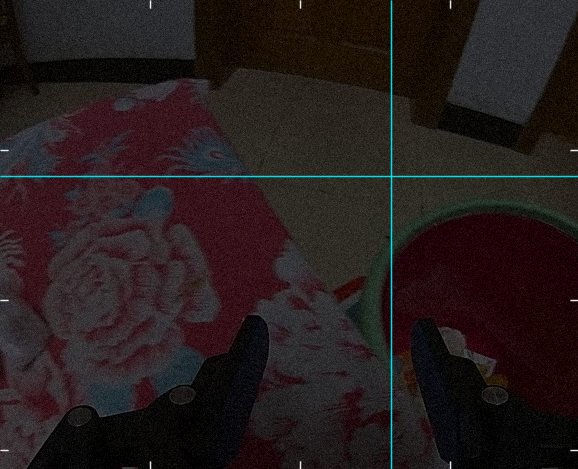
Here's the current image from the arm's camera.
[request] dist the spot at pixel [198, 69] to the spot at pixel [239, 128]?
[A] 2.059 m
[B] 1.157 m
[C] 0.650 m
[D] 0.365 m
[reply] [D] 0.365 m
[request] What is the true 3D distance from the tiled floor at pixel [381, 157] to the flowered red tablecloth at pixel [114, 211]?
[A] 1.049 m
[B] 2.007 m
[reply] [A] 1.049 m
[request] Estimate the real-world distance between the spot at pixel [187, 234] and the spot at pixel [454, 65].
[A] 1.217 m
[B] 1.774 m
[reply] [A] 1.217 m
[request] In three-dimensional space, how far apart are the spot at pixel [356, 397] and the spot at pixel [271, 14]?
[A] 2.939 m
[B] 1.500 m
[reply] [B] 1.500 m
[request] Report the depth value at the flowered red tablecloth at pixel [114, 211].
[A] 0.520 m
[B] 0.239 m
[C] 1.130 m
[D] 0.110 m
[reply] [B] 0.239 m
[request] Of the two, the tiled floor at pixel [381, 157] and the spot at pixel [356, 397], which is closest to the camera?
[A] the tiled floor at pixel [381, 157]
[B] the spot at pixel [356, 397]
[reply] [B] the spot at pixel [356, 397]
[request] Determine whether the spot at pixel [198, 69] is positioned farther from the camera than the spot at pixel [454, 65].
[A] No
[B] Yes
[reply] [B] Yes
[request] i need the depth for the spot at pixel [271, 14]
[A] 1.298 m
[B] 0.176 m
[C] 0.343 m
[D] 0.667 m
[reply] [A] 1.298 m
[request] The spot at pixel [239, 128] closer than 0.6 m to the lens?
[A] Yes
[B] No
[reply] [B] No
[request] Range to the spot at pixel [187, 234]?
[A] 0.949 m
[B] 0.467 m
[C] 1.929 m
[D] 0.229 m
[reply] [D] 0.229 m
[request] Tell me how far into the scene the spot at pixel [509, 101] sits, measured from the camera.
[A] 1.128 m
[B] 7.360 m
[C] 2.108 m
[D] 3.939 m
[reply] [A] 1.128 m
